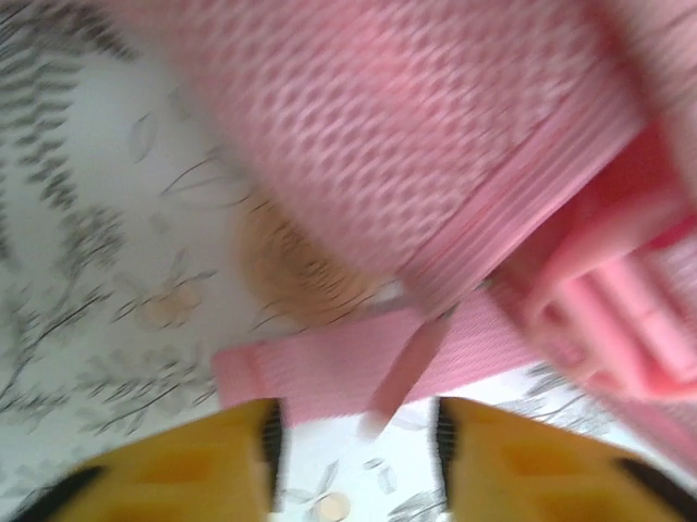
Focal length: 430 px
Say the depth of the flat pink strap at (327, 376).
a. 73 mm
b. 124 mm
b.
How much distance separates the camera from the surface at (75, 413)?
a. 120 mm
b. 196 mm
a.
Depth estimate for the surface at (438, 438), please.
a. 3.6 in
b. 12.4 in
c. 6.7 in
a.
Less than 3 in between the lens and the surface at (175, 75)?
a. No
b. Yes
a.
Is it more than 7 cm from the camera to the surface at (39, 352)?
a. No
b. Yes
b.
